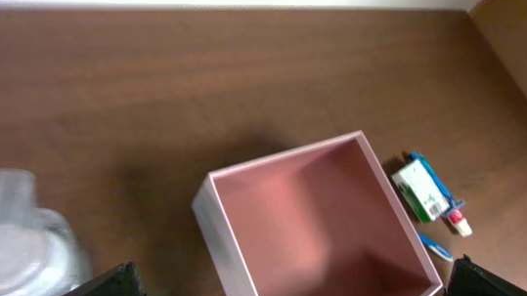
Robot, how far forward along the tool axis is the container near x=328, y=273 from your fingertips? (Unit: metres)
~0.220 metres.
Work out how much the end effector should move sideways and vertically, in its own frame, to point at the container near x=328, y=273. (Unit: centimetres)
3.8 centimetres right, 21.6 centimetres down.
